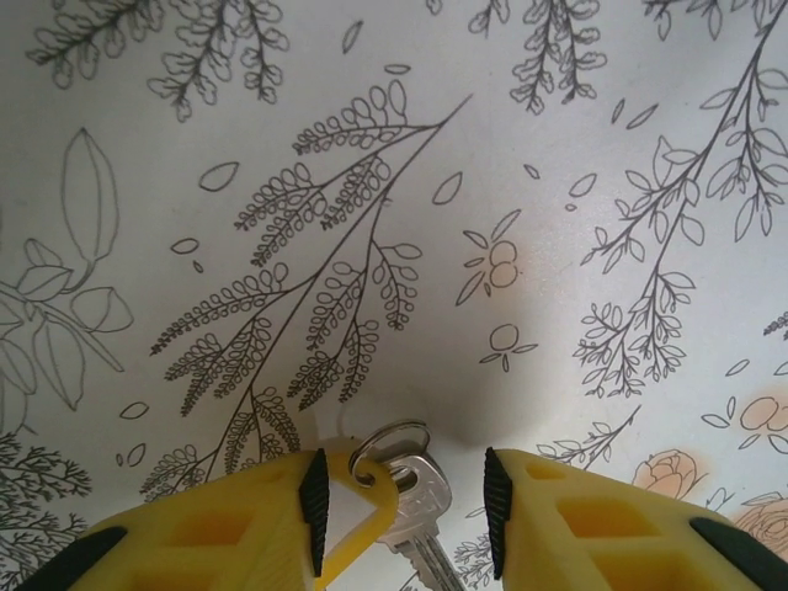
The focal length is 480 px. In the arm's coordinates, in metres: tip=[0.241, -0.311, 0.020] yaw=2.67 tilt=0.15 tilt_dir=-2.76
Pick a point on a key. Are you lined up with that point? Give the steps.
Key: at (419, 484)
Where the gripper would land: (404, 453)
Offset right in the picture ~ 0.004 m
Offset up in the picture ~ -0.009 m
Picture right, in the arm's axes = (cos(yaw), sin(yaw)) = (cos(2.67), sin(2.67)) = (-0.891, 0.454)
Picture up, in the arm's axes = (-sin(yaw), cos(yaw)) = (-0.454, -0.891)
Move = offset right * picture right + offset up * picture up = 0.004 * (-0.891, 0.454) + (-0.009) * (-0.454, -0.891) = (0.001, 0.010) m
Target = tip + move = (0.241, -0.311) + (0.001, 0.010) = (0.242, -0.301) m
Length of the move = sqrt(0.001**2 + 0.010**2) = 0.010 m
Lined up (within 0.02 m)? 0.010 < 0.02, so yes
